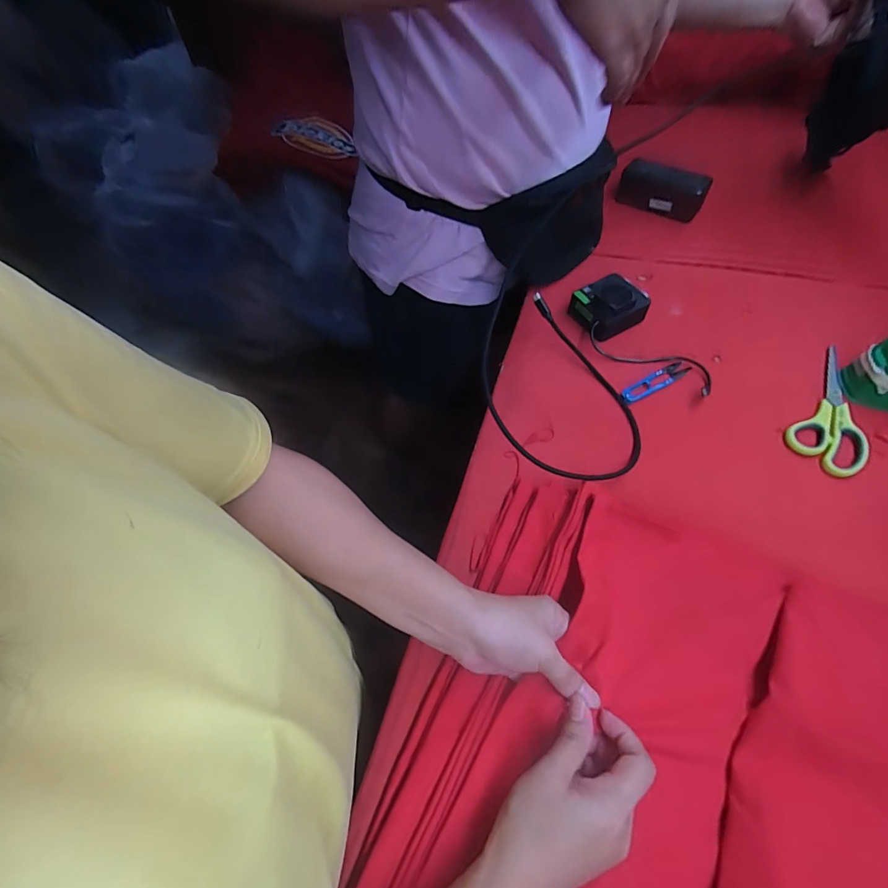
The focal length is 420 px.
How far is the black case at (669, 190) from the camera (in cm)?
67.6
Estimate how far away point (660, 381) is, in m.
0.509
